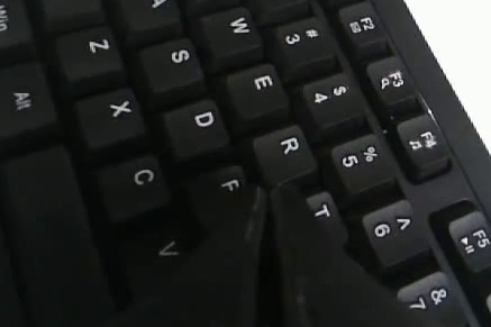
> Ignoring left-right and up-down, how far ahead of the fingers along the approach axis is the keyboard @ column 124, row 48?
About 4.4 cm
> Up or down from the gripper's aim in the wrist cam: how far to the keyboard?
3.4 cm up
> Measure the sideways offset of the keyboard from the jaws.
3.8 cm left
